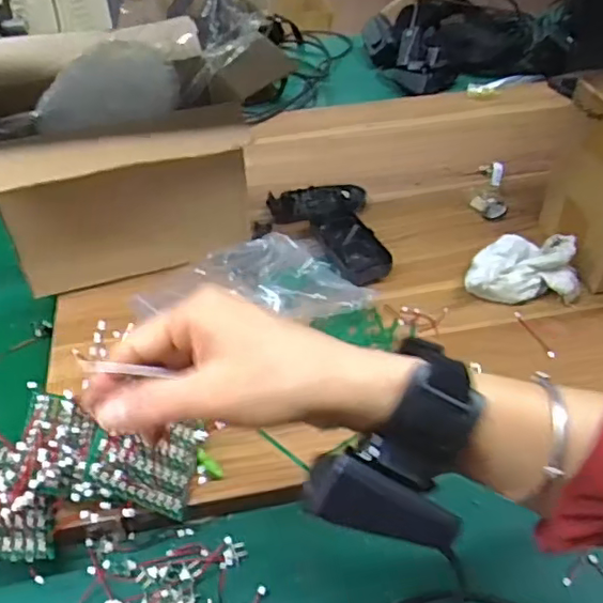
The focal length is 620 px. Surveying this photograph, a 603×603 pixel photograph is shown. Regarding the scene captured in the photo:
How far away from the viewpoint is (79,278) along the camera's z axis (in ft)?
2.053

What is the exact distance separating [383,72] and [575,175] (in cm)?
52.7

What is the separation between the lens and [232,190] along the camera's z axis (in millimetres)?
632

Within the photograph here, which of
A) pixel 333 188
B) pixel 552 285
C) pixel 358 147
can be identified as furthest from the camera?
pixel 358 147

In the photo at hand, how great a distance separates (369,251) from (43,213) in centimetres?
31.7

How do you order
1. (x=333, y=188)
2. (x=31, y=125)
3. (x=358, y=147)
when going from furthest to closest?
(x=358, y=147)
(x=333, y=188)
(x=31, y=125)

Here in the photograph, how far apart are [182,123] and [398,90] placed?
1.830 ft

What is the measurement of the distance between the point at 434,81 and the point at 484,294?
0.547 meters

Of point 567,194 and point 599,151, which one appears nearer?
point 599,151

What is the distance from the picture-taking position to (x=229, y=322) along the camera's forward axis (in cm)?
27.6

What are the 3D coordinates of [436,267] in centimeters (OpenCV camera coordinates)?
(13.8, -3.4, 63.9)

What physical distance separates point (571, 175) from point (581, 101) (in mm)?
72

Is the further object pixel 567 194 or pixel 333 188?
pixel 333 188

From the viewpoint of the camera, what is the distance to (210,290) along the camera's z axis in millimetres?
290

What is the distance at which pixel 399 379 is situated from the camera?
271 mm

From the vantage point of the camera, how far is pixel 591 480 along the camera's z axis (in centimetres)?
27.6

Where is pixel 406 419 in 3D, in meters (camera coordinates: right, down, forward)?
(0.046, 0.052, 0.272)

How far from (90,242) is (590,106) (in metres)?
0.487

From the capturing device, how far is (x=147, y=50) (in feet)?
1.880

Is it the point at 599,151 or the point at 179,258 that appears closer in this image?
the point at 599,151

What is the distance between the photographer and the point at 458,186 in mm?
726

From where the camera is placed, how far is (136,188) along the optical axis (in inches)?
23.93

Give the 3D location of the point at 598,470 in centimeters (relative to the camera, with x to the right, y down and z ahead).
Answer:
(13.1, 7.5, 27.6)
